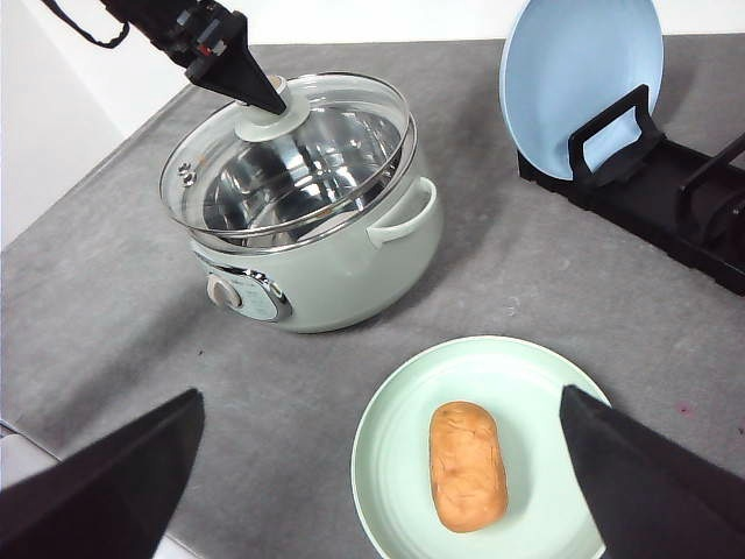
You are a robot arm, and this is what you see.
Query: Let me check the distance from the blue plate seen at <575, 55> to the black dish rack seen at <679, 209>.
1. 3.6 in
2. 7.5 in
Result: 2.
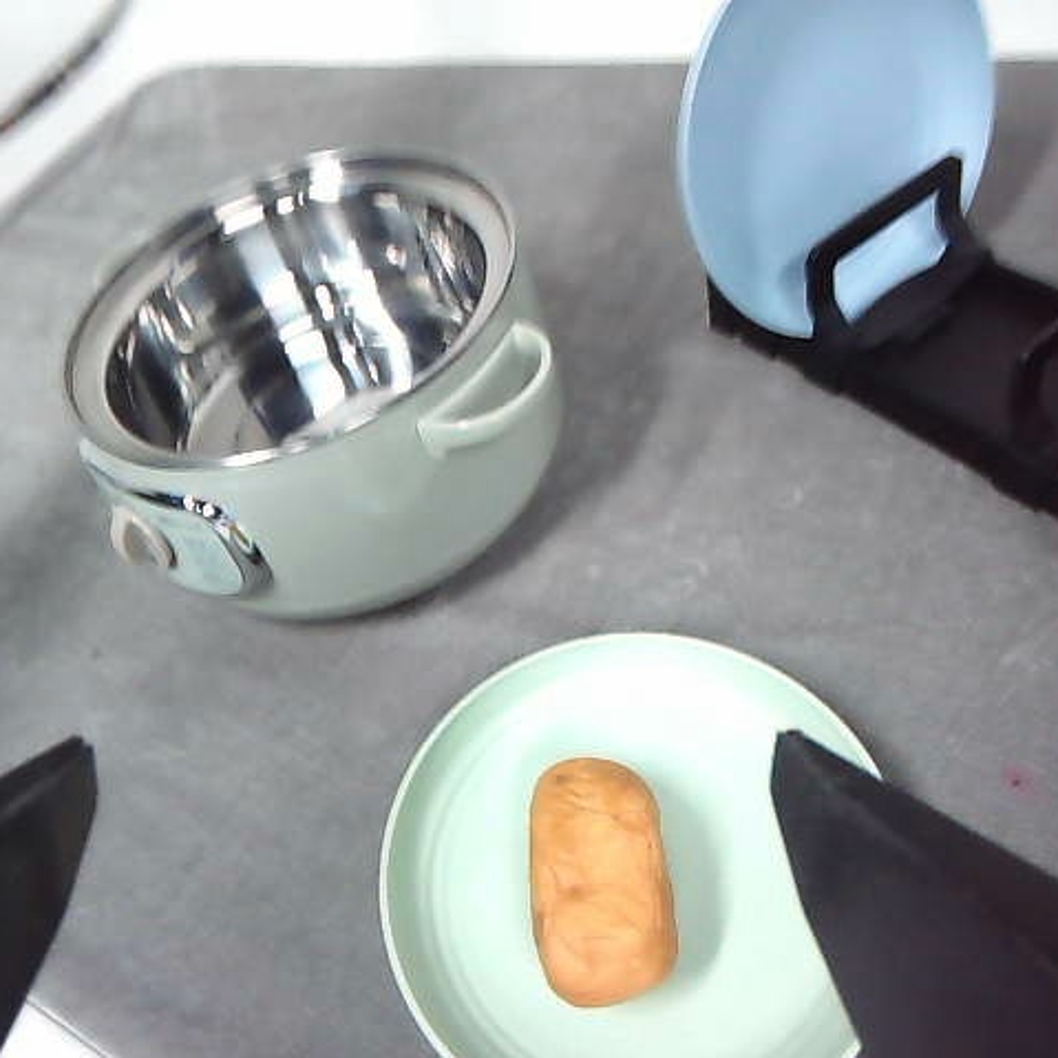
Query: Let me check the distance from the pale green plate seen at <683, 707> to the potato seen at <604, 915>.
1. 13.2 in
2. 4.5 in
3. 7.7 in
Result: 2.
